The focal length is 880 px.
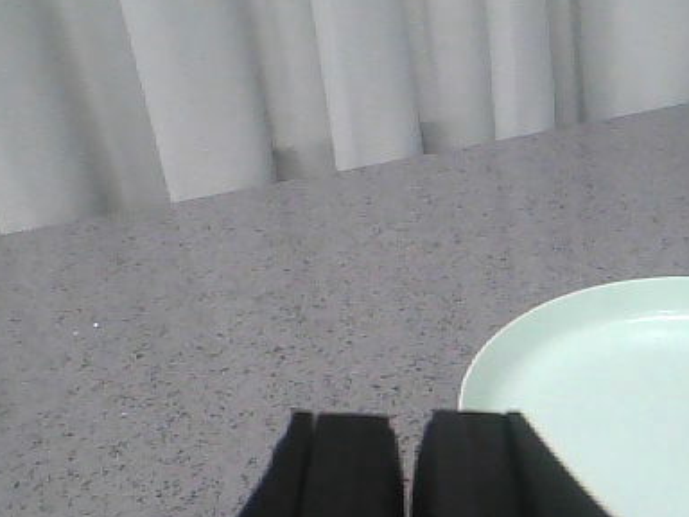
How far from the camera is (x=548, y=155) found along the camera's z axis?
64.9cm

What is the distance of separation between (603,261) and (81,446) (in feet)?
0.960

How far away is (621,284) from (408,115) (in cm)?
31.1

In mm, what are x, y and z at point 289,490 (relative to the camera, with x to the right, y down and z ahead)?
(-6, 24, 93)

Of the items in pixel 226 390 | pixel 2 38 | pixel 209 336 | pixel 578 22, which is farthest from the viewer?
pixel 578 22

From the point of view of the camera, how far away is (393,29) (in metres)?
0.668

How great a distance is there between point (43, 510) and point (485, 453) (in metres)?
0.334

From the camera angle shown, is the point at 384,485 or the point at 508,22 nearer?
the point at 384,485

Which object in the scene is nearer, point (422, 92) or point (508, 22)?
point (508, 22)

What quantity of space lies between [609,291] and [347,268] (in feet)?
0.575

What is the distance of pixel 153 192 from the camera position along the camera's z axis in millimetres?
727

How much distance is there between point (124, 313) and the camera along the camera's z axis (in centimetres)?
54.4

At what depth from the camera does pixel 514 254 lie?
521 mm

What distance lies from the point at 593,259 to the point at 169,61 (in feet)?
1.128

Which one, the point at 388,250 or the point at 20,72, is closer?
the point at 388,250

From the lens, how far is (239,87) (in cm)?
68.1

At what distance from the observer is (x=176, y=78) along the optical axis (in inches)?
26.05

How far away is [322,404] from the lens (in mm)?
421

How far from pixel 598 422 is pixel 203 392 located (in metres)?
0.197

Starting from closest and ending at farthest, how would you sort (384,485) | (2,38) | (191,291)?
(384,485), (191,291), (2,38)

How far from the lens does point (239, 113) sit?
688mm

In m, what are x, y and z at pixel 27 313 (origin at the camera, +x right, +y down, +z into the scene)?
(-0.196, 0.034, 0.566)

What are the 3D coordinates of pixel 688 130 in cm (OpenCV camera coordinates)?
(25.7, -9.6, 64.4)
